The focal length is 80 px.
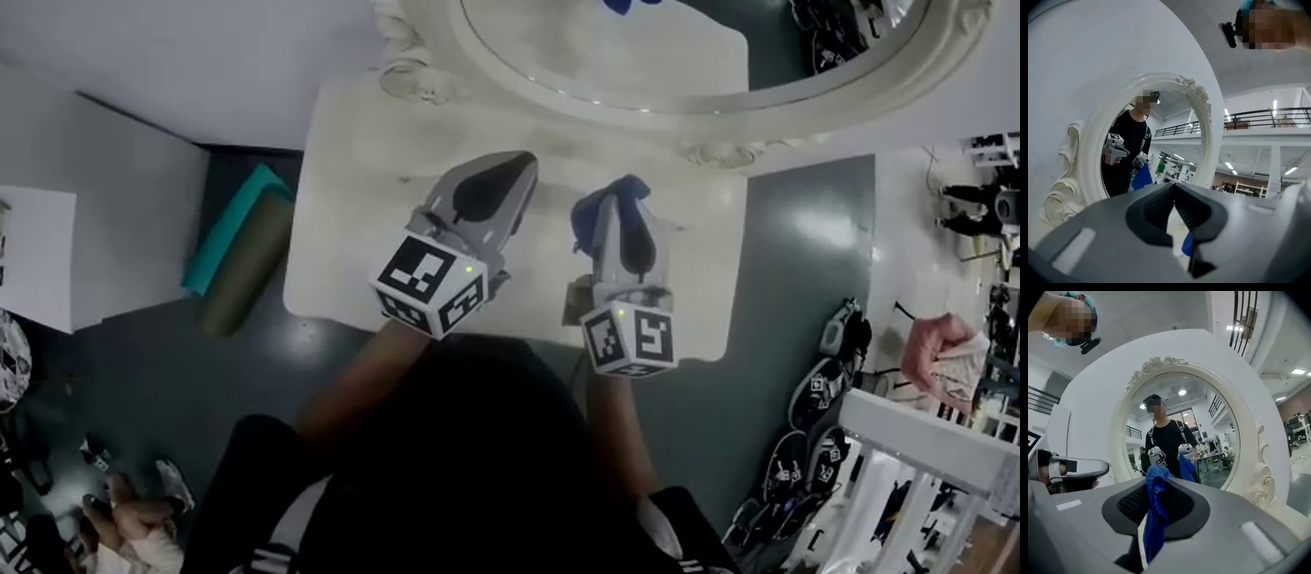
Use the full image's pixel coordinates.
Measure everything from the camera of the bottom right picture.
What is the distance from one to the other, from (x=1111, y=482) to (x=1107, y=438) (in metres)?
0.23

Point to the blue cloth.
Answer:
[1154, 515]

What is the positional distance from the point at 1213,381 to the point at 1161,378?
0.801 feet

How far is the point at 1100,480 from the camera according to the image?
333 mm

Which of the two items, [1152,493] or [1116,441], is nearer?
[1152,493]

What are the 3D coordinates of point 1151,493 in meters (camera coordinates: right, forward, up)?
(-0.018, 0.078, -0.068)

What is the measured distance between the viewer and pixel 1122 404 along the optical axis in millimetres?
341

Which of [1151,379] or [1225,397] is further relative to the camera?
[1151,379]

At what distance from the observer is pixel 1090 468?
10.2 centimetres

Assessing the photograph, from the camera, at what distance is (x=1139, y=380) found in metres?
0.35

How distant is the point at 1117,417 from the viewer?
331mm

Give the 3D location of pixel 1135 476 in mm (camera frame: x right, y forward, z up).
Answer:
(-141, 313, -189)

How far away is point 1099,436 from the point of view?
39.3 cm

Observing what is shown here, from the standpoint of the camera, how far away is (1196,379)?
0.32 meters

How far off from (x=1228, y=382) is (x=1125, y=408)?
0.44 metres

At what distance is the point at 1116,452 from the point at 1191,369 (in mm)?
467

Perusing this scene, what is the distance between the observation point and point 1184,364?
300 millimetres
